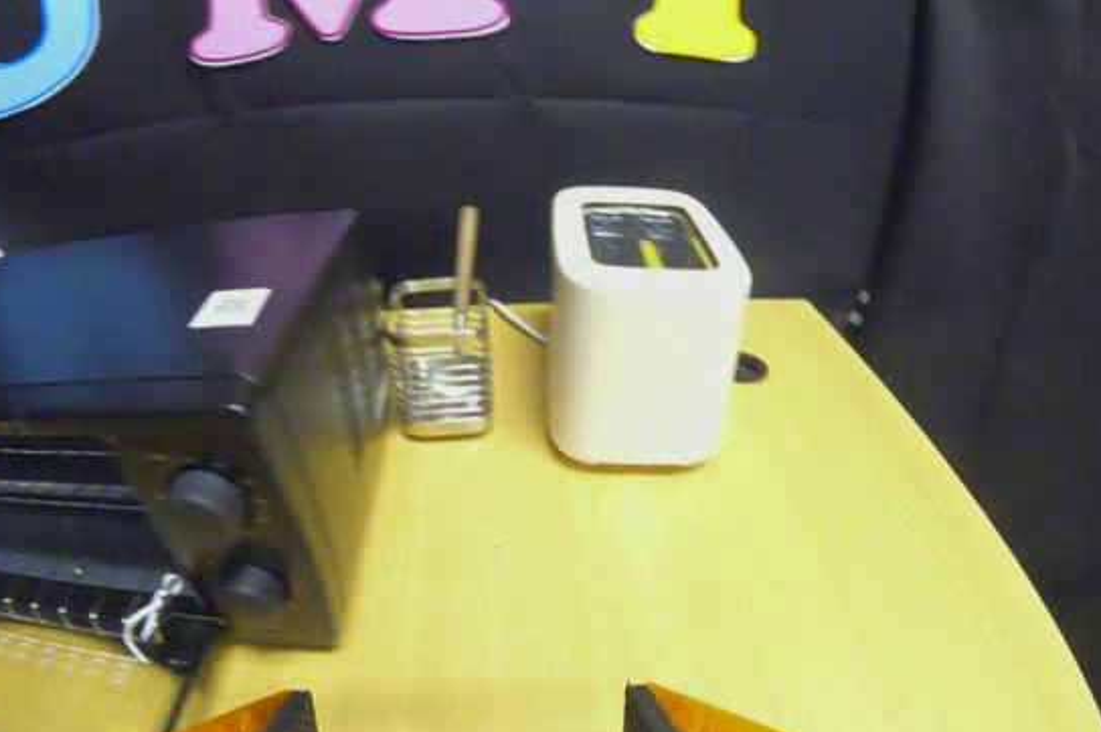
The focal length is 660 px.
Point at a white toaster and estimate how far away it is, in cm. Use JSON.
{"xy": [646, 324], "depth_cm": 39.5}
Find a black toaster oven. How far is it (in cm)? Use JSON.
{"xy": [118, 423], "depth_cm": 24.1}
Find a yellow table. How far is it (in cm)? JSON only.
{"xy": [583, 585], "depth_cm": 39.1}
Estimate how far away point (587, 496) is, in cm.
45.9
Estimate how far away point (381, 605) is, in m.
0.39
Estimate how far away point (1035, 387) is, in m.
0.64
